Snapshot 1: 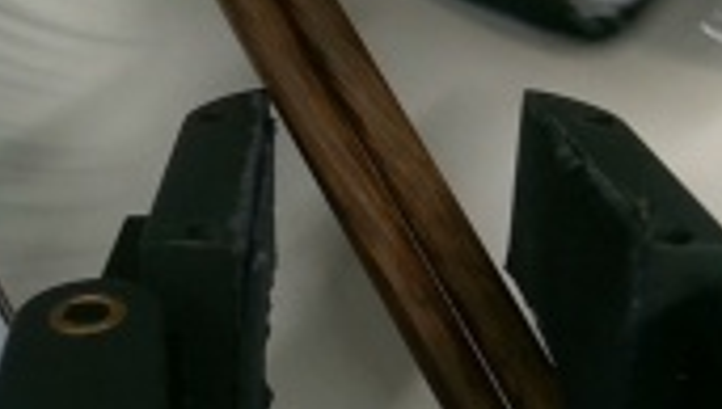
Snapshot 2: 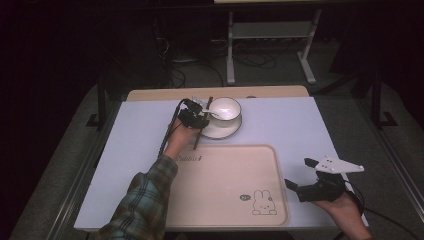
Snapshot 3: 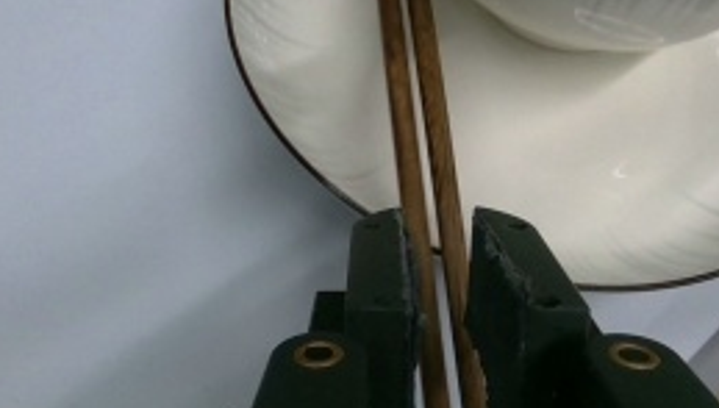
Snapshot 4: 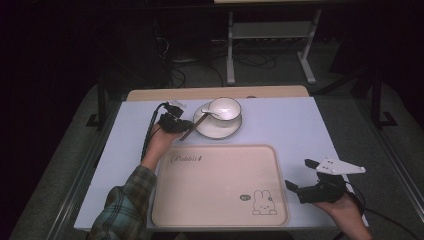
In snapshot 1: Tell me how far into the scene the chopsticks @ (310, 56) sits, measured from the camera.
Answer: 9.3 cm
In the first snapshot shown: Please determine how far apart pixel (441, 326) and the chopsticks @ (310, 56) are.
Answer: 3.0 cm
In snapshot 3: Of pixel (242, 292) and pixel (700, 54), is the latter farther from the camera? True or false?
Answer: true
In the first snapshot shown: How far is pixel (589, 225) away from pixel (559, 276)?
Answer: 0.8 cm
